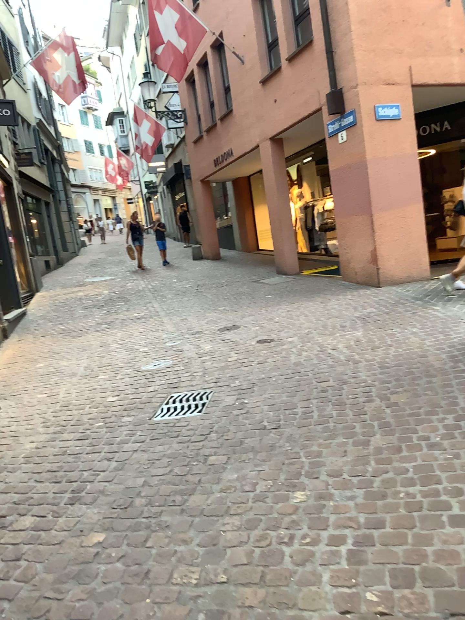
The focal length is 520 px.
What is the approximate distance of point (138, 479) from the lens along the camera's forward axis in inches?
109

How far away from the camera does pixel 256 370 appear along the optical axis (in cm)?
439

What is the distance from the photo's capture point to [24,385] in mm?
4824

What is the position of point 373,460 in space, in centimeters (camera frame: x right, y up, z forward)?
(70, -78, 257)

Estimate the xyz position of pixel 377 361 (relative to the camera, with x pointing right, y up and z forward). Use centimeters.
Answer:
(118, -46, 414)

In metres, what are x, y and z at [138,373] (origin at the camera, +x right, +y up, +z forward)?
(-0.87, -0.65, 4.80)

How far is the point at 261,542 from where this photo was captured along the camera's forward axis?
208 cm

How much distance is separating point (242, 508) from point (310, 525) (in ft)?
1.12

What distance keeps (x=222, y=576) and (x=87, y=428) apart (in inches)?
76.8

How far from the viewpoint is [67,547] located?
2.28 meters

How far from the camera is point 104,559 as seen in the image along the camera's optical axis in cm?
216

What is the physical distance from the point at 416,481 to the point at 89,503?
1590 millimetres

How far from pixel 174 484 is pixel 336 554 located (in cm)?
100

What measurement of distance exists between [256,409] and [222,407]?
273mm

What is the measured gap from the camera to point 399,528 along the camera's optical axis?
2.02 m

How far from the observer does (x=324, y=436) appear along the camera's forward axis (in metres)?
2.93

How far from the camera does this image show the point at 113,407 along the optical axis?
398 cm
